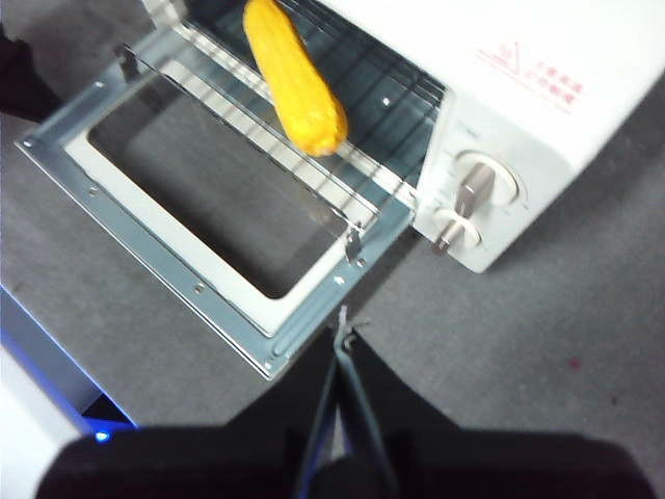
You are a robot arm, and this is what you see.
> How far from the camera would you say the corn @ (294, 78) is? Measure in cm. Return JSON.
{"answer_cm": 30.9}
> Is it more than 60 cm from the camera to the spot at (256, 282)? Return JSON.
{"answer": false}
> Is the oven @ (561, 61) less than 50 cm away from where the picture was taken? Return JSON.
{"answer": true}
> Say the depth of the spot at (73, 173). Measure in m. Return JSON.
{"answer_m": 0.376}
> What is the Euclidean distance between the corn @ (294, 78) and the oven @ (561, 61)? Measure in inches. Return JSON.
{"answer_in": 6.5}
